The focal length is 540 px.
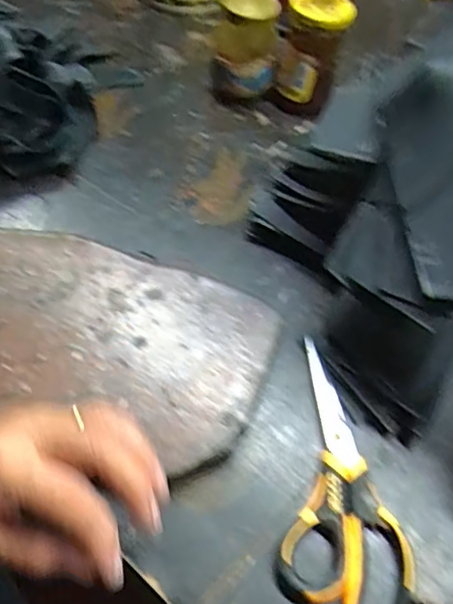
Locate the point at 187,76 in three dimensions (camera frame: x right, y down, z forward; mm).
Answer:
(-46, -258, 643)

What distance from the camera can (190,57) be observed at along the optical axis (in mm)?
656

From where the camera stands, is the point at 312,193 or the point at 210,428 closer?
the point at 210,428

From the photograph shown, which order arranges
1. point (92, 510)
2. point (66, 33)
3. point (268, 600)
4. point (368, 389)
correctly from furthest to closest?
1. point (66, 33)
2. point (368, 389)
3. point (268, 600)
4. point (92, 510)

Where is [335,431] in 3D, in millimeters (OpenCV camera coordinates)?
(77, 91, 382)

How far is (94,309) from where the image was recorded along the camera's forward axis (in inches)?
15.99

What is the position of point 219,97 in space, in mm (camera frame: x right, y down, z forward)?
(-8, -217, 598)

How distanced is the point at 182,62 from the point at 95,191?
9.20 inches

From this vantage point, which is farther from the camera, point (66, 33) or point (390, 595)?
point (66, 33)

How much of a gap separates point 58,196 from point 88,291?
0.145 meters

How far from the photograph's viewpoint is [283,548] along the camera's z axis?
1.089ft

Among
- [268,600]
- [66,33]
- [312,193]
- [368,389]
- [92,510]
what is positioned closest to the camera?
[92,510]

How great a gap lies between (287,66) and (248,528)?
18.12 inches

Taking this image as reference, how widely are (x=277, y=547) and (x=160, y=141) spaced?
0.403 meters

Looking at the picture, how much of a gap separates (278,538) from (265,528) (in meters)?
0.010

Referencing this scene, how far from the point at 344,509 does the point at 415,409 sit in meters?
0.090

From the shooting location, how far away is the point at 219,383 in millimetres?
383

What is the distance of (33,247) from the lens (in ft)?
1.454

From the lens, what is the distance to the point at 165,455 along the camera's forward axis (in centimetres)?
34.8

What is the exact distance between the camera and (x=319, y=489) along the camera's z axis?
35.3 centimetres

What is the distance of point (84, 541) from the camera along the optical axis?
0.819 feet

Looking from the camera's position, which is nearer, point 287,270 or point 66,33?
point 287,270

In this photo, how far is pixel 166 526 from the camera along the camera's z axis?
1.108 ft
